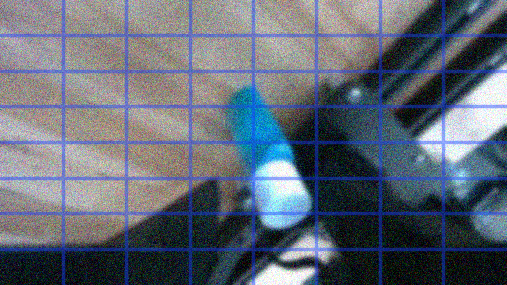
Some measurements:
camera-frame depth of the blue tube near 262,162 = 4.6 inches
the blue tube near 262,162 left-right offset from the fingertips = 0.3 inches left
